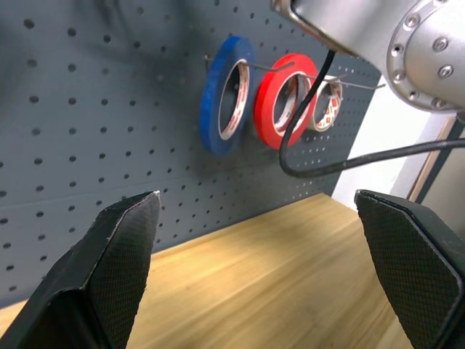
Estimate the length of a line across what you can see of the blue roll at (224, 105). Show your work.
Real size ≈ 12.2 cm
Opposite edges: (213, 152), (242, 37)
Size in the image = sqrt((242 - 213)^2 + (152 - 37)^2) = 119 px
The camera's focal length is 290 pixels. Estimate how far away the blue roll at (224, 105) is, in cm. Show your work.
Depth = focal length * real size / size in the image = 290 * 12.2 / 119 = 29.7 cm
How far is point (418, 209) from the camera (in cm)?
7.6
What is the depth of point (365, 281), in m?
0.394
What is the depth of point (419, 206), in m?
0.078
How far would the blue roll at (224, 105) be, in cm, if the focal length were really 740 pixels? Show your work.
Depth = focal length * real size / size in the image = 740 * 12.2 / 119 = 75.9 cm
